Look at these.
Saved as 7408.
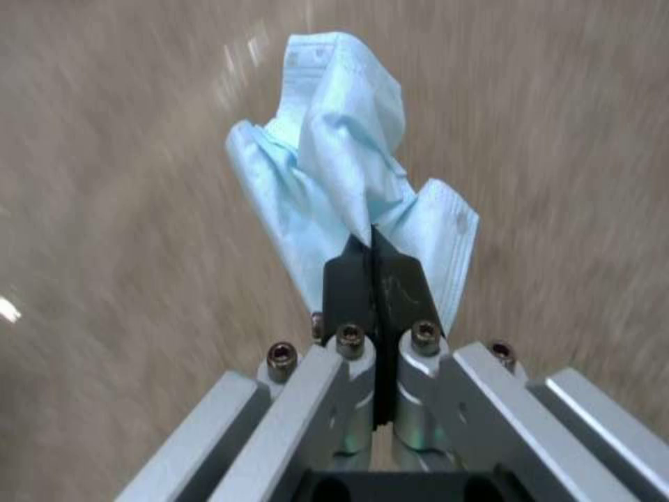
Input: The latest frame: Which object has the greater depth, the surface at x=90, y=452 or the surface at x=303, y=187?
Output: The surface at x=90, y=452.
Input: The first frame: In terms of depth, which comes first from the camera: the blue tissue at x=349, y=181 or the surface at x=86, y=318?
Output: The blue tissue at x=349, y=181.
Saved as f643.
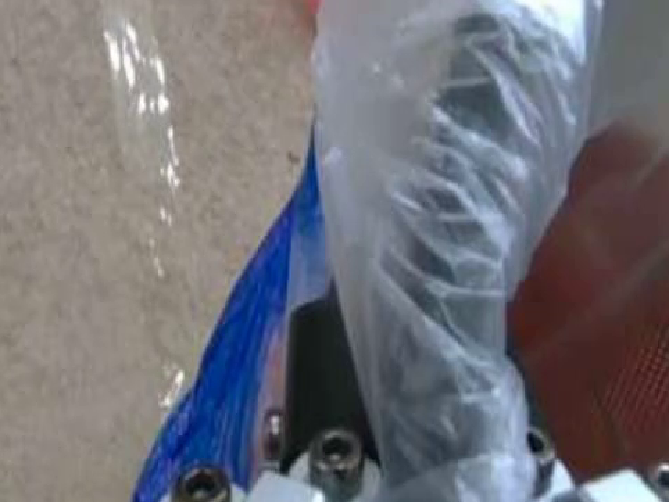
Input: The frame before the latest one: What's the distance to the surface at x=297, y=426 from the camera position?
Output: 6.4 cm.
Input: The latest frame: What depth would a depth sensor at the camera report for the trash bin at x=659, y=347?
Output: 21.6 cm.
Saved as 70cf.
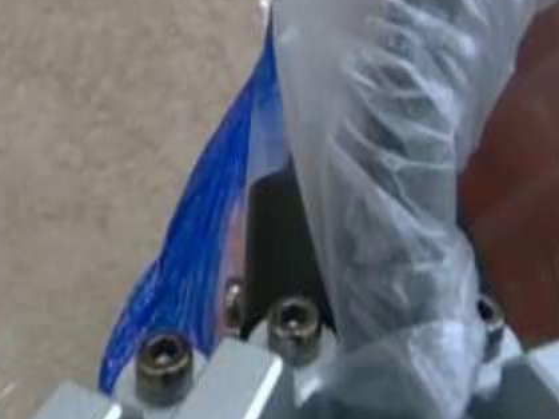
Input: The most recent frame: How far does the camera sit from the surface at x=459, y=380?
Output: 9.0 cm.
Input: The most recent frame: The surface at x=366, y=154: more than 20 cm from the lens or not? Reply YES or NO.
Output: NO.
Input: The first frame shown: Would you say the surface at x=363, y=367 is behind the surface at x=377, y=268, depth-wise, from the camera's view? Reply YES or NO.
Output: NO.
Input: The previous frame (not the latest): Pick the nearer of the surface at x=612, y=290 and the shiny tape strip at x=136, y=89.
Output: The surface at x=612, y=290.
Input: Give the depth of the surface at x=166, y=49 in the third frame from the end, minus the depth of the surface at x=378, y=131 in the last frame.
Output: 24.4 cm.
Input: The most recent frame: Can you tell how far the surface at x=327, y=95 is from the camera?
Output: 9.9 cm.
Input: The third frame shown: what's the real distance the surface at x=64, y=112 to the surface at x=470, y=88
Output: 35.7 cm.
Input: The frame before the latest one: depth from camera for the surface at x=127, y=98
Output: 53.2 cm.
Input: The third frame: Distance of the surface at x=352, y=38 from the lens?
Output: 9.7 cm.
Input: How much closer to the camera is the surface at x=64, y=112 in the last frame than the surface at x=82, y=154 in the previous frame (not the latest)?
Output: 8.7 cm.
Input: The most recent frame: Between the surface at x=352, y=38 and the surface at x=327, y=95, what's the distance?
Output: 0.7 cm.
